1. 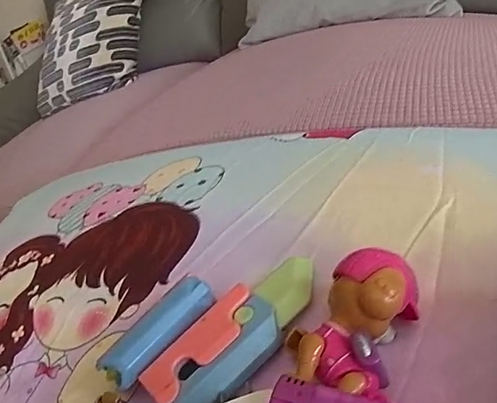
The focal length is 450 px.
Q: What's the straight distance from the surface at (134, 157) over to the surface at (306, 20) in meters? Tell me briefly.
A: ~0.421 m
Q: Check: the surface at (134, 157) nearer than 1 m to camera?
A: Yes
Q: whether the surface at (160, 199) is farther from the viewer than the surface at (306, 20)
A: No
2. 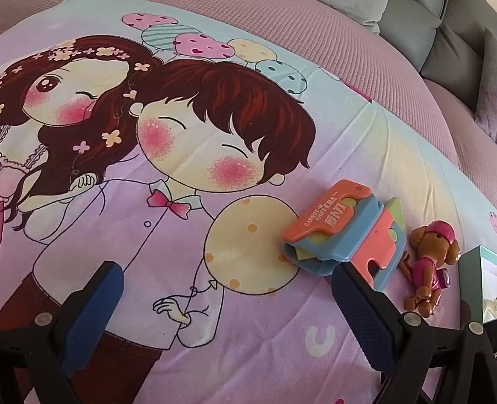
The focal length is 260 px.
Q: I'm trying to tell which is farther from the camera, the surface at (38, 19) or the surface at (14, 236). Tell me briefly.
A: The surface at (38, 19) lies farther out.
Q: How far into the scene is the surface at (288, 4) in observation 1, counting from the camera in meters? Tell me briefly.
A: 0.769 m.
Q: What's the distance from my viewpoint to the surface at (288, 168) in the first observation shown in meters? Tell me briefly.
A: Depth: 0.337 m.
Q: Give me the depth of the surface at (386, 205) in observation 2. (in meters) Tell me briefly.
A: Roughly 0.198 m from the viewpoint.
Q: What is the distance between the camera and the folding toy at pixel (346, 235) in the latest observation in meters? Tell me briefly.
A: Maybe 0.141 m.
